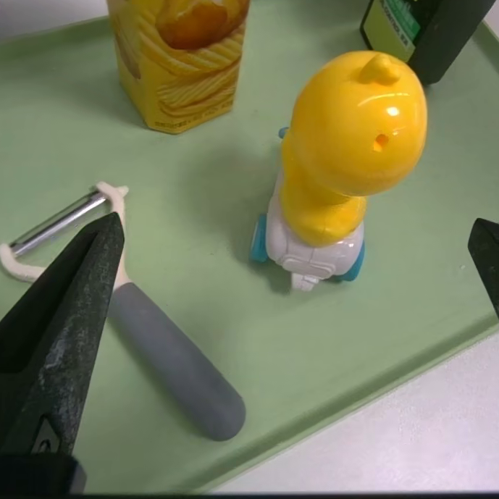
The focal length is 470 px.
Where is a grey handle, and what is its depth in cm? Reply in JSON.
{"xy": [206, 396], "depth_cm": 20.4}
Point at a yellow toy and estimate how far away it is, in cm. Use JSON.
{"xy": [354, 137], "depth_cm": 15.9}
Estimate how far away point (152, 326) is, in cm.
21.5
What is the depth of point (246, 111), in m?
0.291
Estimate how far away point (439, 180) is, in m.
0.291
